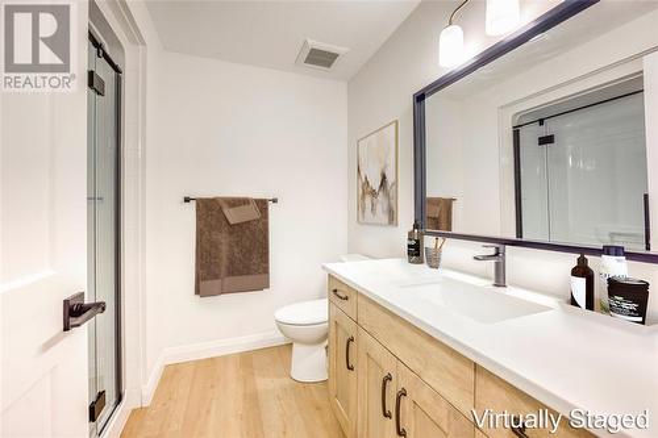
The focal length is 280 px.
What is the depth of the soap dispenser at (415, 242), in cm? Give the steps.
Opposite edges: (415, 221), (415, 264)
Physical size ≈ 23.5 cm
Size in pixels = 264 - 221 = 43 px
Depth = focal length × physical size / size in pixels = 280 × 23.5 / 43 = 153.0 cm
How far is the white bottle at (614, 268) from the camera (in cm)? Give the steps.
Opposite edges: (614, 245), (607, 312)
Physical size ≈ 18.4 cm
Size in pixels = √((614 - 607)² + (312 - 245)²) = 67 px
Depth = focal length × physical size / size in pixels = 280 × 18.4 / 67 = 76.9 cm
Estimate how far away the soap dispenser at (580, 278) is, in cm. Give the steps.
Opposite edges: (582, 253), (582, 308)
Physical size ≈ 16.1 cm
Size in pixels = 308 - 253 = 55 px
Depth = focal length × physical size / size in pixels = 280 × 16.1 / 55 = 82.0 cm
